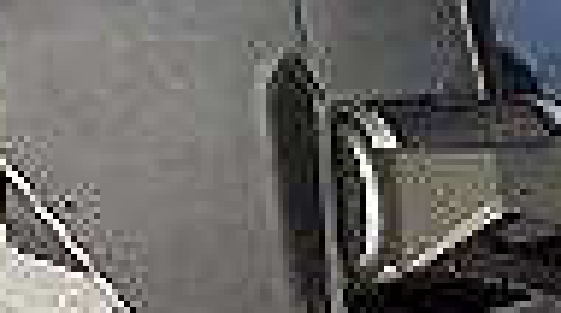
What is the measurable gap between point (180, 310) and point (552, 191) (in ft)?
0.868

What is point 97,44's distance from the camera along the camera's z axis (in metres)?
0.399

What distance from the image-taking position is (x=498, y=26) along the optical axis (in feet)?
1.607

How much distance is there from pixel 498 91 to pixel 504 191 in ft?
0.849

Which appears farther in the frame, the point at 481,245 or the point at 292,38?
the point at 292,38

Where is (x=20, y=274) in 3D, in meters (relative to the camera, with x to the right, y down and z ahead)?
(-0.318, 0.145, 0.688)

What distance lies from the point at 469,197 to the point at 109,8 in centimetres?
29.0

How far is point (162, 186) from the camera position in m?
0.396

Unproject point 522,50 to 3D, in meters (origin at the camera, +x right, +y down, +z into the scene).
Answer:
(0.232, -0.102, 0.495)

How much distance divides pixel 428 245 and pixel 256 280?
5.52 inches

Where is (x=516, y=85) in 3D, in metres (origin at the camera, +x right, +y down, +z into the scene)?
(0.221, -0.066, 0.486)

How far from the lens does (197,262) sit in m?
0.394

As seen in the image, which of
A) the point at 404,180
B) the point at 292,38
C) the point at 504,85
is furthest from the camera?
the point at 504,85

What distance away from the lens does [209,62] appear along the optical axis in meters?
0.412

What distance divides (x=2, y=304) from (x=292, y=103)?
1.634 feet

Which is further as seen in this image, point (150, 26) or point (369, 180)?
point (150, 26)

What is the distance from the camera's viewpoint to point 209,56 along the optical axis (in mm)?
413

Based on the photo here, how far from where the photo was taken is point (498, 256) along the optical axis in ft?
0.924

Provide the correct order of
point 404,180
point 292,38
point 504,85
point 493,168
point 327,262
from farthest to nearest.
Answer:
point 504,85 → point 292,38 → point 327,262 → point 404,180 → point 493,168

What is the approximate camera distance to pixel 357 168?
0.356 metres

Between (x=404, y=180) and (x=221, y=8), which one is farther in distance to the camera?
(x=221, y=8)

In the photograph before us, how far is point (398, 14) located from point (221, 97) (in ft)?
0.656

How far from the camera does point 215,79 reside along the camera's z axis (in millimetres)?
411
